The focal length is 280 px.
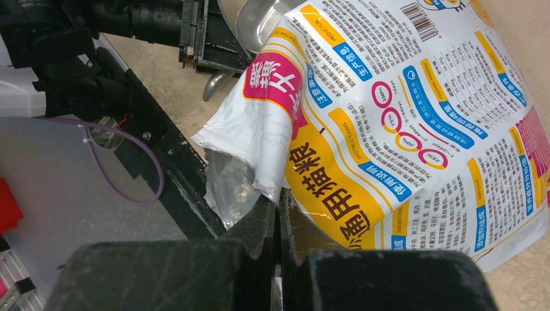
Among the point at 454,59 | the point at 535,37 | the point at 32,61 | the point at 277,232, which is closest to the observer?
the point at 277,232

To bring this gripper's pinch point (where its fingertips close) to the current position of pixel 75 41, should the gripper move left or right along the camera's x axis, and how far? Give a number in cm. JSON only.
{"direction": "left", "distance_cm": 21.6}

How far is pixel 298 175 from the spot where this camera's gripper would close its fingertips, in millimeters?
29

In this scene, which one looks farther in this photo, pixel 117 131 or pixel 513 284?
pixel 117 131

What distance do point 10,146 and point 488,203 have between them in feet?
2.705

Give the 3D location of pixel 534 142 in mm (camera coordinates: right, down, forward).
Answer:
(199, -14, 218)

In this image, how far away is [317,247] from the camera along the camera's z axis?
0.076 metres

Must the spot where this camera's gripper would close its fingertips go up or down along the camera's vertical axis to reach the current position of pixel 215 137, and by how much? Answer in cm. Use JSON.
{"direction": "up", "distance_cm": 4.1}

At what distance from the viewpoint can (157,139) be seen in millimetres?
474

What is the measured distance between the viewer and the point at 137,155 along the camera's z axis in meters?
0.490

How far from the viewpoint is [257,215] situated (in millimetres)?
101

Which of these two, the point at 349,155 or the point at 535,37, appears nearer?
the point at 349,155

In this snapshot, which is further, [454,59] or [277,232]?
[454,59]

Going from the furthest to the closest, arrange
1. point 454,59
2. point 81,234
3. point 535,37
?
point 81,234 > point 535,37 > point 454,59

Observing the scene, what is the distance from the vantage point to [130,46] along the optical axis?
1.590 ft

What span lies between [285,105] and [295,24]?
0.256 ft

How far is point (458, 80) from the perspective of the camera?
0.696 feet

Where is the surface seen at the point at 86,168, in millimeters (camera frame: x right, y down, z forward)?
(-369, 16, 531)

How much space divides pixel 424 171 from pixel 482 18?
17.1 cm

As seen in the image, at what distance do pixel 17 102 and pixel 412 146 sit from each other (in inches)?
16.67

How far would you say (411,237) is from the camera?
19.2 cm

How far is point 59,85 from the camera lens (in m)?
0.348

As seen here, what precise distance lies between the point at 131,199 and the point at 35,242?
293mm

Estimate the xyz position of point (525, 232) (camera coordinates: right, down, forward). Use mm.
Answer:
(198, 59, 225)

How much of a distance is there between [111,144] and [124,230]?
0.521 feet

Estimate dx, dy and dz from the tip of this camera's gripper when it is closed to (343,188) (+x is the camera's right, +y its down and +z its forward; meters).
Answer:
(0.040, -0.009, 0.024)

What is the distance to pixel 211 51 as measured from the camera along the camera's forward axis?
0.345 metres
